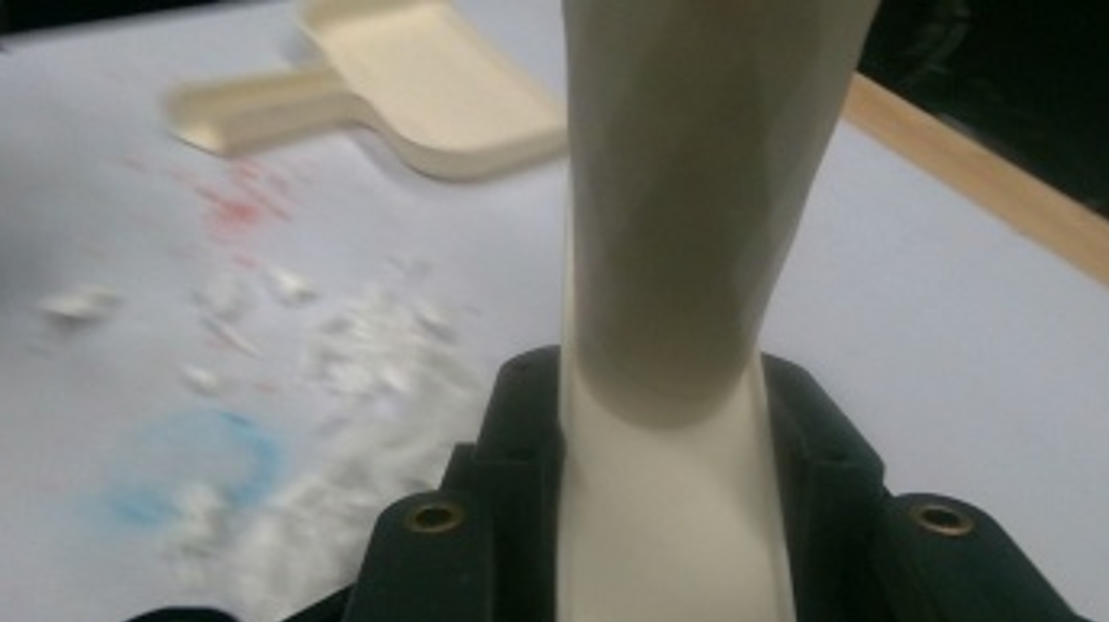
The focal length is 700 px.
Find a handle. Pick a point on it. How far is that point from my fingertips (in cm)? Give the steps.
Where the fingertips would meet: pixel (647, 427), depth: about 11.2 cm
Handle: pixel (233, 117), depth: about 31.8 cm
Ahead = object depth - fingertip depth = 31.8 - 11.2 = 20.6 cm
Right of the fingertips: about -17.3 cm
Down from the fingertips: about -12.9 cm
Straight-line distance = sqrt(ahead^2 + right^2 + down^2) = sqrt(20.6^2 + (-17.3)^2 + (-12.9)^2) = 29.8 cm
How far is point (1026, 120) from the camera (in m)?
1.576
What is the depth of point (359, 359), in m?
0.263
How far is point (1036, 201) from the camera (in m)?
0.421
